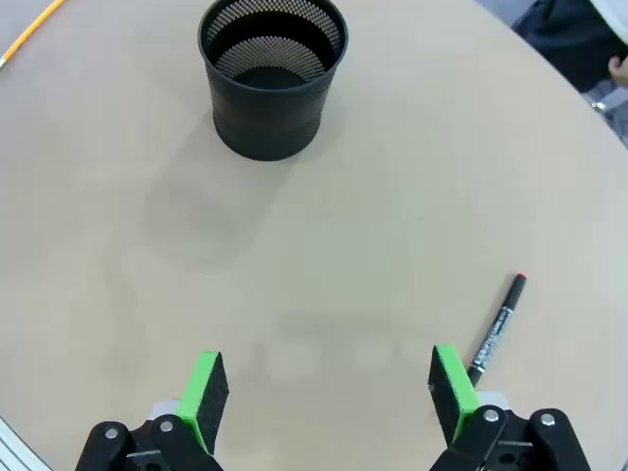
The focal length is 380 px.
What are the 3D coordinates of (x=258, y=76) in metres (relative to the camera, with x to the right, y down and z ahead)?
(-0.044, -0.126, 0.285)

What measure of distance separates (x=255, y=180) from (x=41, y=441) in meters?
0.27

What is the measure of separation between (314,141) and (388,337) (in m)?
0.15

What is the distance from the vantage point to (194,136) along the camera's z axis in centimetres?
27.5

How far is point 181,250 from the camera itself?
25.9 centimetres

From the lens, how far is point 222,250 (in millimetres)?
263

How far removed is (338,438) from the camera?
249mm

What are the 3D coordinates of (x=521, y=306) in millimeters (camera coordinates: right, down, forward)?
(173, 58, 285)

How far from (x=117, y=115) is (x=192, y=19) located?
0.362ft

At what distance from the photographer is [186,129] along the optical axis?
27.5 cm

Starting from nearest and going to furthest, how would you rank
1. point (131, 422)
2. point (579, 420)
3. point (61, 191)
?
point (131, 422) < point (61, 191) < point (579, 420)

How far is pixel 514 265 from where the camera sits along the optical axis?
11.45 inches

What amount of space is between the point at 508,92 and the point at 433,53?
3.29 inches

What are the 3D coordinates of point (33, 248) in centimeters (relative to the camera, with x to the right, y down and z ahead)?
(-21.8, 0.8, 24.3)

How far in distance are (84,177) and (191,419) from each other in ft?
0.77

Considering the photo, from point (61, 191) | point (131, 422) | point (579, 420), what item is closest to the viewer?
point (131, 422)

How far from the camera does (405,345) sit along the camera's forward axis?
0.878ft

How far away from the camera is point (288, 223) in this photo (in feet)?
0.90

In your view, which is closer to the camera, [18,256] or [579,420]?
[18,256]

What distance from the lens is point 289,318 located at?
26.1 centimetres

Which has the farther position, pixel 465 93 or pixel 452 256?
pixel 465 93

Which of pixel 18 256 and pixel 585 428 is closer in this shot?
pixel 18 256

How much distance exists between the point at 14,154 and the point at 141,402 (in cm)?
23.1
